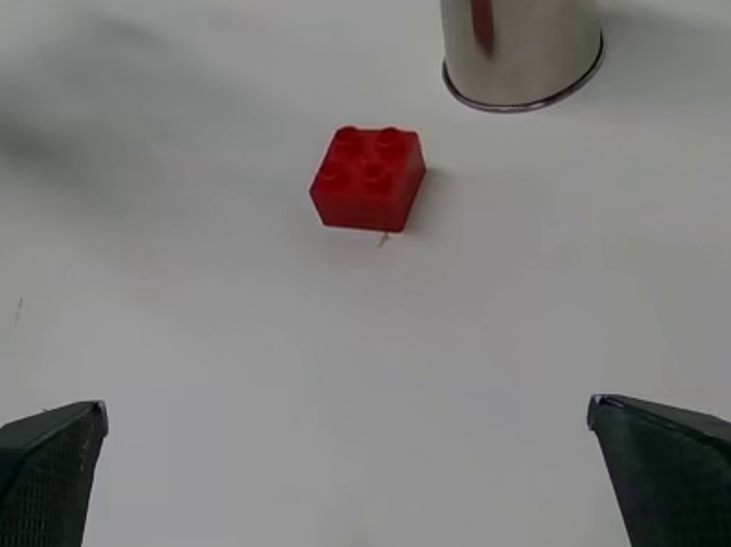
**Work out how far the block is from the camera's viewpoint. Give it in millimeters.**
about 245 millimeters

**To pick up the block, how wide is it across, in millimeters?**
about 37 millimeters

